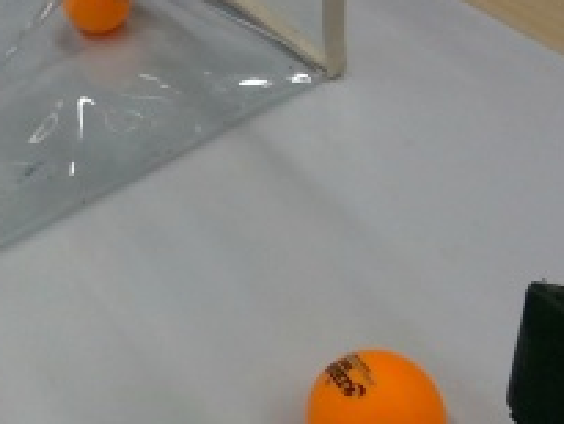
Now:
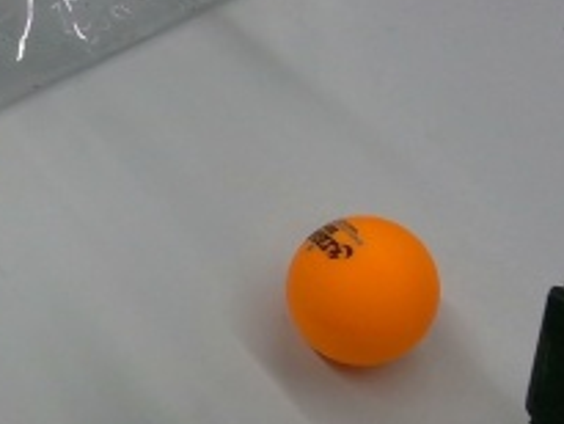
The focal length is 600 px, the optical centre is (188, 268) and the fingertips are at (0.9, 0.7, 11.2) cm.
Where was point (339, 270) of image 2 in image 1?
[354, 407]
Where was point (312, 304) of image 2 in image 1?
out of view
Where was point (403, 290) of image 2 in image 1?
[413, 422]
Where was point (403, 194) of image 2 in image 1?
[417, 310]
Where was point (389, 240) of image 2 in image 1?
[399, 379]
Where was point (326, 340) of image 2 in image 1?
out of view
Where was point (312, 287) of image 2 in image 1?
[330, 422]
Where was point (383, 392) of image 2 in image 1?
out of view
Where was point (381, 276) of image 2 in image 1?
[392, 412]
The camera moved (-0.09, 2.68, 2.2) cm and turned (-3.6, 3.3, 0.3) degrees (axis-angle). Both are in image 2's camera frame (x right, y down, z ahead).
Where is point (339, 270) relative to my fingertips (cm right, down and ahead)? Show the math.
Match in image 1: (354, 407)
Lens distortion: small
Corrected for the turn = (354, 407) rotated by (3.6, -3.3, -0.3) degrees = (316, 365)
Disparity in y = 365 - 270 = 95 px
Pixels from centre = 365 - 268 = 97 px
Depth = (focal length * move down - pixels from centre * move ahead) / disparity = (600 * 2.68 - 97 * 2.2) / 95 = (1608 - 213.4) / 95 = 1394.6 / 95 = 14.7 cm
Right of the camera = (x - centre x) * depth / focal length = (339 - 188) * 14.7 / 600 = 3.7 cm
Down from the camera = (y - centre y) * depth / focal length = (270 - 268) * 14.7 / 600 = 0.0 cm
Offset = (right, down, depth) - fingertips = (3.7, 0.0, 14.7) - (0.9, 0.7, 11.2) = (2.8, -0.7, 3.5) cm
Between the fingers? no
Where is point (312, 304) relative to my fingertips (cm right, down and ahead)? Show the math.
Match in image 1: out of view, so can't triangulate
Estimated depth: about 15.2 cm
Right of the camera = (x - centre x) * depth / focal length = (312 - 188) * 15.2 / 600 = 3.1 cm
Down from the camera = (y - centre y) * depth / focal length = (304 - 268) * 15.2 / 600 = 0.9 cm
Offset = (right, down, depth) - fingertips = (3.1, 0.9, 15.2) - (0.9, 0.7, 11.2) = (2.2, 0.2, 4.0) cm
Between the fingers? no
